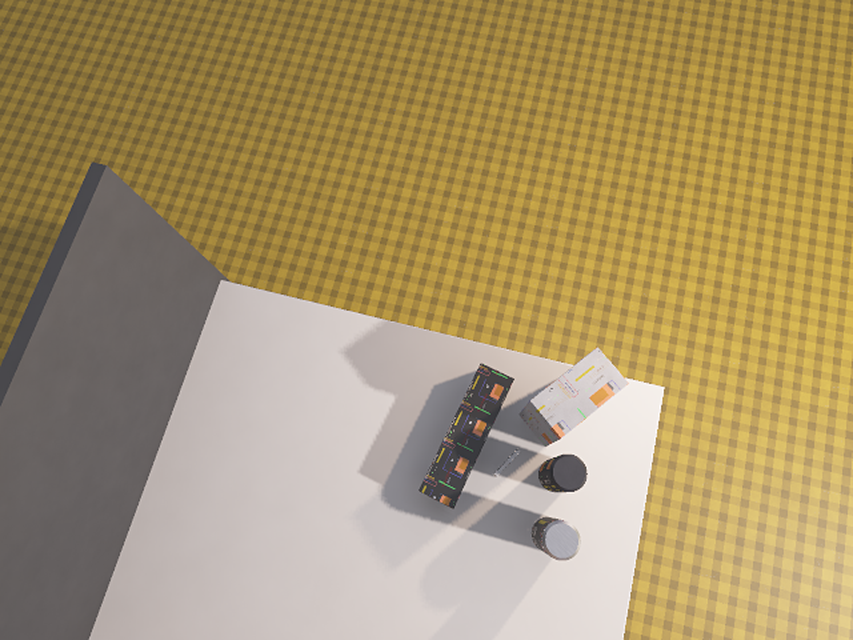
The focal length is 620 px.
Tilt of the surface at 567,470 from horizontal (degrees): 0 degrees
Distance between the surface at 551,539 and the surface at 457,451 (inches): 8 inches
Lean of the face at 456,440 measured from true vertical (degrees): 90 degrees
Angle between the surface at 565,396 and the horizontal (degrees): 0 degrees
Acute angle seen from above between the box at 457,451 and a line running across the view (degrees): 63 degrees
